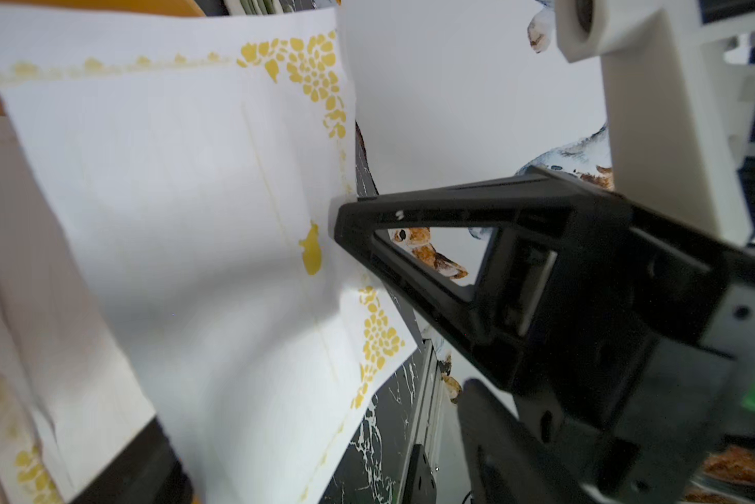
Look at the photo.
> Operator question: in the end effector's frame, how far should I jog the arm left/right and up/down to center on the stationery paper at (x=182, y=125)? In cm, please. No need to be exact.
Go 3 cm to the left and 7 cm up.
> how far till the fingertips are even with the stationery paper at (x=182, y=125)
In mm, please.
Roughly 11 mm.
